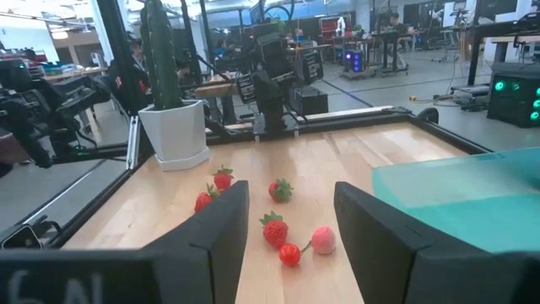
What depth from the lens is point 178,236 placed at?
0.207 feet

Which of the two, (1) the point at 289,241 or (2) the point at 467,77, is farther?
(2) the point at 467,77

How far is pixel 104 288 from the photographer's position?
3.6 cm

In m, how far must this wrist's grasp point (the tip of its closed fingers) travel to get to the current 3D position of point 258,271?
0.245

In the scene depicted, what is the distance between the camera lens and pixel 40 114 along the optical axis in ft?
2.393

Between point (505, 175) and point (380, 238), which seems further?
point (505, 175)

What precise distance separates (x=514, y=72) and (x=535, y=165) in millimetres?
3331

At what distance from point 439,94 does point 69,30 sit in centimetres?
560.2

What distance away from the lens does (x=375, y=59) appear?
16.550 feet

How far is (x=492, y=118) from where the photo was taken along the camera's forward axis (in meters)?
3.055

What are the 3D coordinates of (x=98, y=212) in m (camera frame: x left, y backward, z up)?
(0.315, -0.498, -0.112)

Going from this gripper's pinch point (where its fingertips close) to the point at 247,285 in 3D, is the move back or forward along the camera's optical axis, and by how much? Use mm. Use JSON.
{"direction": "forward", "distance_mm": 193}

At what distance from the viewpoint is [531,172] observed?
0.391 metres

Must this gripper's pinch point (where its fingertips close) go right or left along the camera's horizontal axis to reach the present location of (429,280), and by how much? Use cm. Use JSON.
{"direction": "right", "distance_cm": 2.1}

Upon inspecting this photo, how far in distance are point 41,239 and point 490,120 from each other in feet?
12.535

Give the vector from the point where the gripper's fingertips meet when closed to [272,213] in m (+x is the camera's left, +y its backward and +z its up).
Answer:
(0.006, -0.269, -0.066)

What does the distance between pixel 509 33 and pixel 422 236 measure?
13.701 feet

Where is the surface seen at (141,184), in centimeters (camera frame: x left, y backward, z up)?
(27.9, -59.2, -7.2)

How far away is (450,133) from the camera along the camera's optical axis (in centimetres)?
60.3

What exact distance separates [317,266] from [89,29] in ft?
17.909

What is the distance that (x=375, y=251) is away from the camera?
74 millimetres

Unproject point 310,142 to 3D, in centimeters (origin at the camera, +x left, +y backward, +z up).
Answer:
(-10.6, -70.1, 2.4)

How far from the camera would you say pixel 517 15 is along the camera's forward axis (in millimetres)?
3013

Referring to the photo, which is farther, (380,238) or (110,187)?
(110,187)

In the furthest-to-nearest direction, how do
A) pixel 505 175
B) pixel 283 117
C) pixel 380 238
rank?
pixel 283 117
pixel 505 175
pixel 380 238

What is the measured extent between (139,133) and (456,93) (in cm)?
414.8

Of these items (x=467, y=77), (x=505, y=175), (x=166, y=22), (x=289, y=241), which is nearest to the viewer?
(x=289, y=241)
